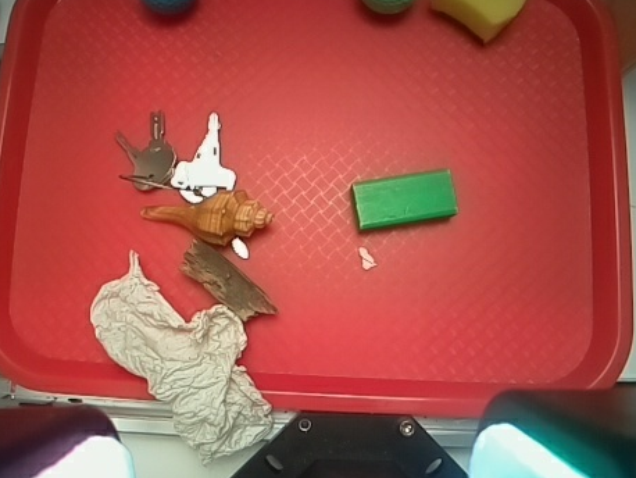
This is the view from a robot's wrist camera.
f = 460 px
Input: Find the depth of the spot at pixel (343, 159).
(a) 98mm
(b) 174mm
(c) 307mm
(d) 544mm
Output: c
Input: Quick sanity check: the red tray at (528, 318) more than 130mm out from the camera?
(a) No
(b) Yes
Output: b
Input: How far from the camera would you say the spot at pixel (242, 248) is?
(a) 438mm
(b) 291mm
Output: b
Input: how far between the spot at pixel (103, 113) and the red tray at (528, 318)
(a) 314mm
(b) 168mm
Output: a
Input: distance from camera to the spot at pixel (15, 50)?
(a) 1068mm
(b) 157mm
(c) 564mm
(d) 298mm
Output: d
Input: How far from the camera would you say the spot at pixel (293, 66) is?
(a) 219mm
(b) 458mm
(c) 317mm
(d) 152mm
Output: c
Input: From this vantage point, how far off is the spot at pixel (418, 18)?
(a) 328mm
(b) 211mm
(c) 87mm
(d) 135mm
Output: a
